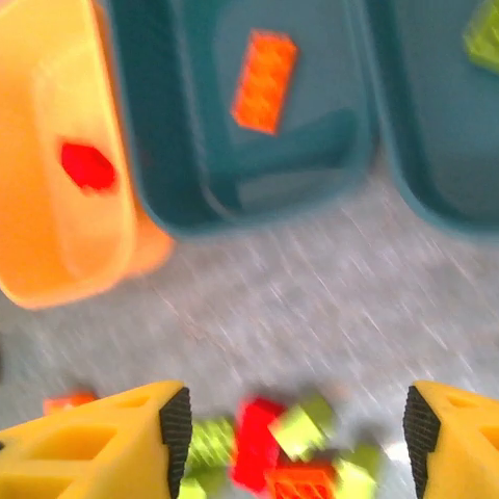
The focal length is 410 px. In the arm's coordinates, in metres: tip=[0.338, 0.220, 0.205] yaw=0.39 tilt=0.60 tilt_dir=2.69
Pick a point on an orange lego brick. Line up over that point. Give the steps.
Orange lego brick: pixel (269, 59)
Going straight down, the gripper lands at: (417, 294)
Offset right in the picture ≈ -0.101 m
Offset up in the picture ≈ 0.166 m
Picture right, in the arm's axes = (cos(yaw), sin(yaw)) = (cos(0.39), sin(0.39)) = (0.925, 0.380)
Picture up, in the arm's axes = (-sin(yaw), cos(yaw)) = (-0.380, 0.925)
Move = offset right × picture right + offset up × picture up = -0.101 × (0.925, 0.380) + 0.166 × (-0.380, 0.925) = (-0.157, 0.115) m
Target = tip + move = (0.338, 0.220) + (-0.157, 0.115) = (0.181, 0.335) m
Length of the move = √((-0.157)² + 0.115²) = 0.195 m
Already lined up (within 0.02 m)? 0.195 ≥ 0.02, so no
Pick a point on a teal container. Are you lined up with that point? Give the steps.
Teal container: pixel (494, 153)
Going straight down, the gripper lands at: (417, 294)
Offset right in the picture ≈ 0.045 m
Offset up in the picture ≈ 0.089 m
Picture right, in the arm's axes = (cos(yaw), sin(yaw)) = (cos(0.39), sin(0.39)) = (0.925, 0.380)
Picture up, in the arm's axes = (-sin(yaw), cos(yaw)) = (-0.380, 0.925)
Move = offset right × picture right + offset up × picture up = 0.045 × (0.925, 0.380) + 0.089 × (-0.380, 0.925) = (0.008, 0.099) m
Target = tip + move = (0.338, 0.220) + (0.008, 0.099) = (0.346, 0.319) m
Length of the move = √(0.008² + 0.099²) = 0.099 m
Lined up (within 0.02 m)? 0.099 ≥ 0.02, so no
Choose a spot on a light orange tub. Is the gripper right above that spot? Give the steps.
Light orange tub: pixel (61, 243)
Going straight down, the gripper lands at: (417, 294)
Offset right in the picture ≈ -0.328 m
Offset up in the picture ≈ 0.033 m
Picture right, in the arm's axes = (cos(yaw), sin(yaw)) = (cos(0.39), sin(0.39)) = (0.925, 0.380)
Picture up, in the arm's axes = (-sin(yaw), cos(yaw)) = (-0.380, 0.925)
Move = offset right × picture right + offset up × picture up = -0.328 × (0.925, 0.380) + 0.033 × (-0.380, 0.925) = (-0.316, -0.094) m
Target = tip + move = (0.338, 0.220) + (-0.316, -0.094) = (0.022, 0.126) m
Length of the move = √((-0.316)² + (-0.094)²) = 0.330 m
Lined up (within 0.02 m)? 0.330 ≥ 0.02, so no
